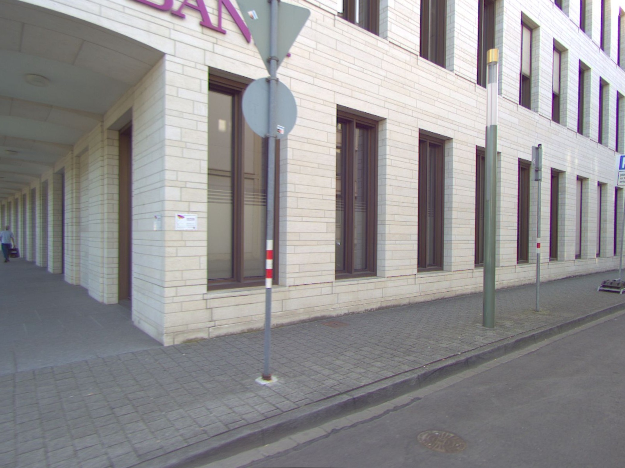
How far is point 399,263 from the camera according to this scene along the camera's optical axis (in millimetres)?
7960

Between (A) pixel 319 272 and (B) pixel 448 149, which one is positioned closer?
(A) pixel 319 272

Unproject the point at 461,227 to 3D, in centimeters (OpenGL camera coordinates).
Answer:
(366, 14, -954)

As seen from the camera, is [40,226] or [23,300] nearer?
[23,300]

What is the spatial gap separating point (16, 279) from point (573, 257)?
18912 millimetres

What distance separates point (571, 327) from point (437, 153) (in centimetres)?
448

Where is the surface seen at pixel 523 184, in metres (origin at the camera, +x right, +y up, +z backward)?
(6.67, 1.51, -12.37)

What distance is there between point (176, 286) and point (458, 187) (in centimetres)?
712

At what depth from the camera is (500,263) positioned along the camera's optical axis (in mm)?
10857

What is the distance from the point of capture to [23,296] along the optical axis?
824 cm

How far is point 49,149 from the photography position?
10.7 m

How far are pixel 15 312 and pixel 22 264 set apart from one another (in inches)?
467

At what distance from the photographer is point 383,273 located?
7.69 metres

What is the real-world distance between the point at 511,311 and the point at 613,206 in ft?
50.0

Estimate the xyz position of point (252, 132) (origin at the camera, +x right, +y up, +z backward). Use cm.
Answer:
(-59, 98, -384)

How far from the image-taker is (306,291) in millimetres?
6435

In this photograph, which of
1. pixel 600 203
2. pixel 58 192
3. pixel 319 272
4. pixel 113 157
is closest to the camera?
pixel 319 272

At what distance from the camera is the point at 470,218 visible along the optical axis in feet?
32.1

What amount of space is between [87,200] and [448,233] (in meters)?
8.35

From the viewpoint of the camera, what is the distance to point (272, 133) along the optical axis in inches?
154

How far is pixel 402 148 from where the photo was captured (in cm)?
804

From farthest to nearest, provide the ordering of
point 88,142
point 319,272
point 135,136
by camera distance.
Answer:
point 88,142 → point 319,272 → point 135,136

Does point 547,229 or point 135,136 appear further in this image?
point 547,229
